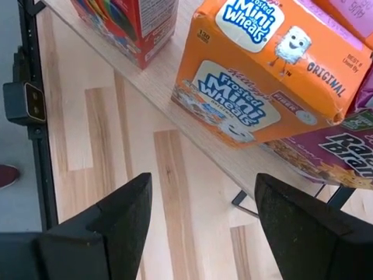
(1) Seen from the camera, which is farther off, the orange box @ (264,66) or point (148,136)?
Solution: point (148,136)
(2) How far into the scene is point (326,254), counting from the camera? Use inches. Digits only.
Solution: 2.5
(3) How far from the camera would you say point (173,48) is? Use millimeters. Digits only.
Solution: 220
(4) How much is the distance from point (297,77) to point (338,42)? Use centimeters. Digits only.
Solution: 2.2
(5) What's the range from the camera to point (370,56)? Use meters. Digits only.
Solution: 0.107
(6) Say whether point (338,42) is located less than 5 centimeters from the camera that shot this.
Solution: No
